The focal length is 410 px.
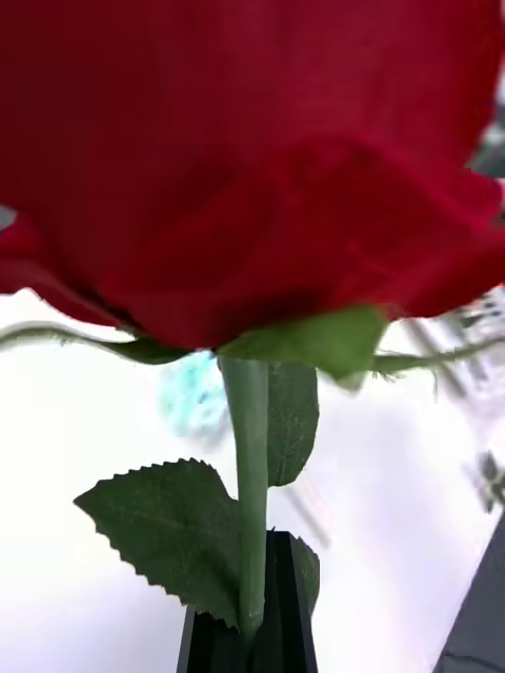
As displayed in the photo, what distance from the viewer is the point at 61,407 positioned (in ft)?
1.401

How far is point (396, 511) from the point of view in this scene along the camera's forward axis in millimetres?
617

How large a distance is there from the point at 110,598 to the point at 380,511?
39.0 cm

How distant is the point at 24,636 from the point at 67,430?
6.79 inches

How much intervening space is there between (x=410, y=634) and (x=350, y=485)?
0.196 metres

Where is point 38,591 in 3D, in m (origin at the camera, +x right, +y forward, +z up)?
(-0.181, 0.348, -0.218)

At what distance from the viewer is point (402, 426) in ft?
2.353

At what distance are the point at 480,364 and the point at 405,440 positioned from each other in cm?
40.0

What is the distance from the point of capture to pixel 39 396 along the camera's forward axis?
42.1 centimetres

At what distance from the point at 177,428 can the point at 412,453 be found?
432 mm

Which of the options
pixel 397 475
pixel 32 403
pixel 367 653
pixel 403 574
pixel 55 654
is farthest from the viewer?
pixel 397 475

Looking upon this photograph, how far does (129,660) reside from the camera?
1.181ft

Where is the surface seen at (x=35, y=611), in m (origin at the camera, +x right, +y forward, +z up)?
(-0.180, 0.341, -0.230)

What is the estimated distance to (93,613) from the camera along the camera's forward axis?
1.186 feet

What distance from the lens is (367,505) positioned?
0.591 metres

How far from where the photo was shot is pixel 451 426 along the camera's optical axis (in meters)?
0.802

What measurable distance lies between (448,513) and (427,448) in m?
0.109

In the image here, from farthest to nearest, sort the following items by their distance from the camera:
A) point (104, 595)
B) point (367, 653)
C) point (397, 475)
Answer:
point (397, 475) > point (367, 653) > point (104, 595)

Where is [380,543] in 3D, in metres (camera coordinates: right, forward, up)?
(0.182, 0.572, -0.289)

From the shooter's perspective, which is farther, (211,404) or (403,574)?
(403,574)

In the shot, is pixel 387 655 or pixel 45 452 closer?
pixel 45 452

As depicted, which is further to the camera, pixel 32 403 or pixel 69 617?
pixel 32 403

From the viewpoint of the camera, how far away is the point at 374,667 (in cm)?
48.2
